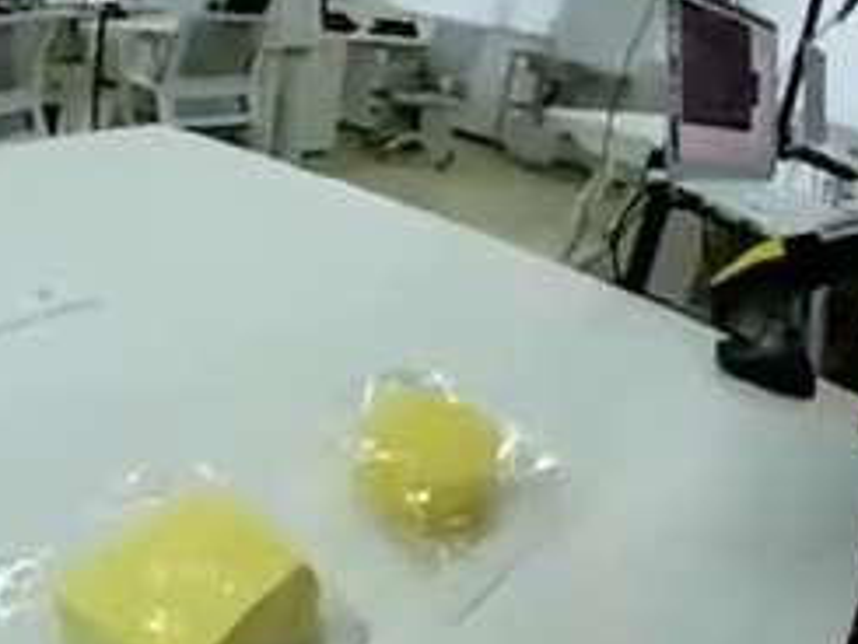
1. To centre the square block seen at (180,603) in the shot, which way should the camera pan, left or right?
left
2. In top-left-origin pixel coordinates, is the y of the square block seen at (180,603) minus the y of the round block seen at (429,456) positive or negative?
positive
3. Splitting the image with a vertical line between the square block seen at (180,603) and the round block seen at (429,456), is the round block seen at (429,456) in the left or right part?
right
4. Which is nearer to bumping into the bottom border of the picture: the round block seen at (429,456) or the square block seen at (180,603)?
the square block
